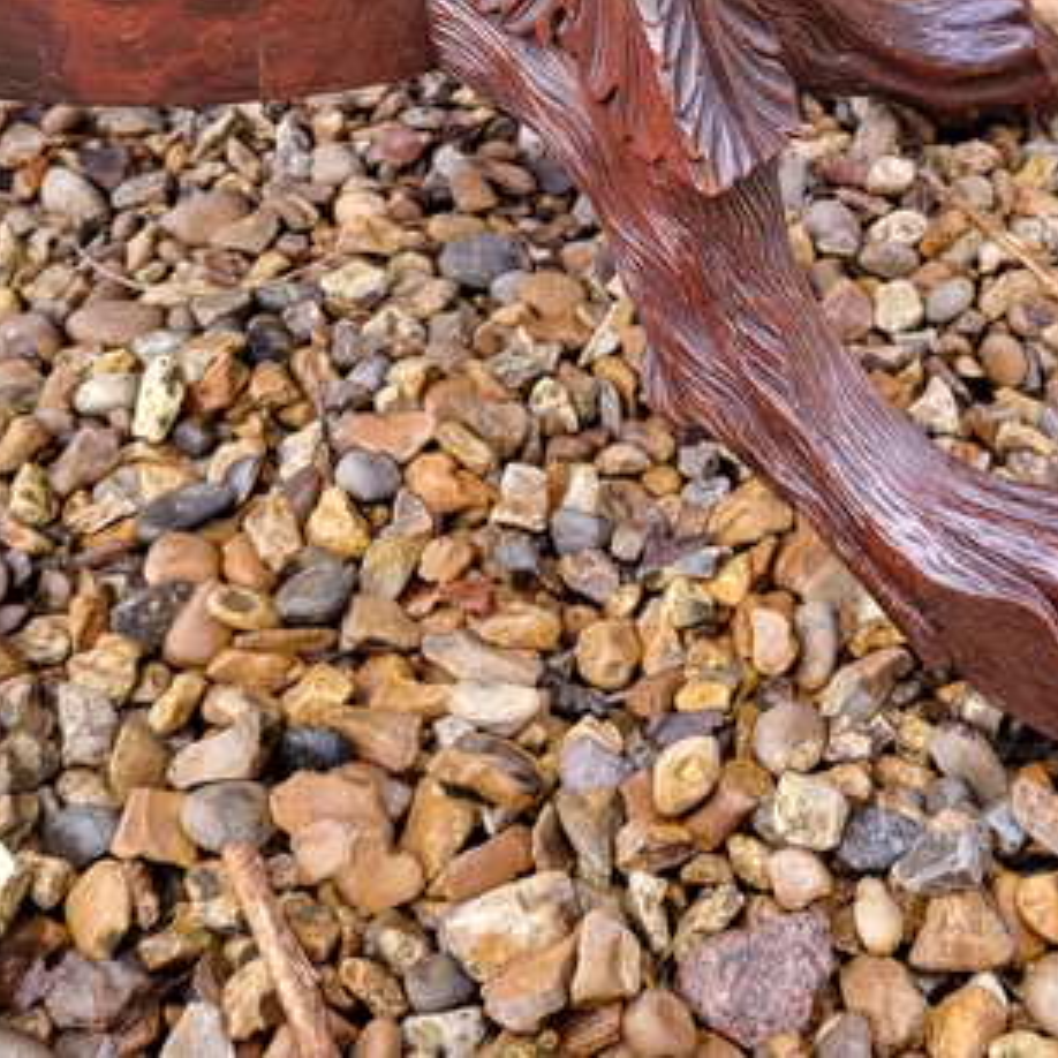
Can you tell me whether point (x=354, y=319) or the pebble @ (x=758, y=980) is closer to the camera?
pebble @ (x=758, y=980)

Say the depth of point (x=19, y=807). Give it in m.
0.901

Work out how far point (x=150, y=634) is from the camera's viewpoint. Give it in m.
0.970

